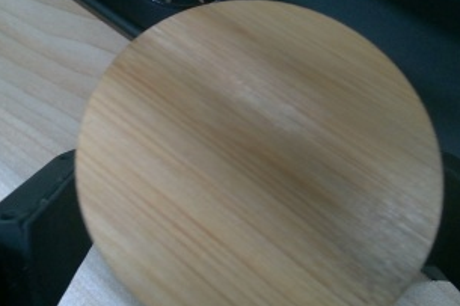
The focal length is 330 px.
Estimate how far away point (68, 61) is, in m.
0.16
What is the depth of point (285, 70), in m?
0.07
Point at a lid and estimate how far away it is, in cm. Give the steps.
Location: (260, 149)
Edges: (76, 157), (439, 157)
Apparent size = 439 − 76 = 363 px
Physical size ≈ 6.7 cm
Distance from the camera = focal length × physical size / apparent size = 330 × 6.7 / 363 = 6.1 cm
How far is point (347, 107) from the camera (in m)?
0.06
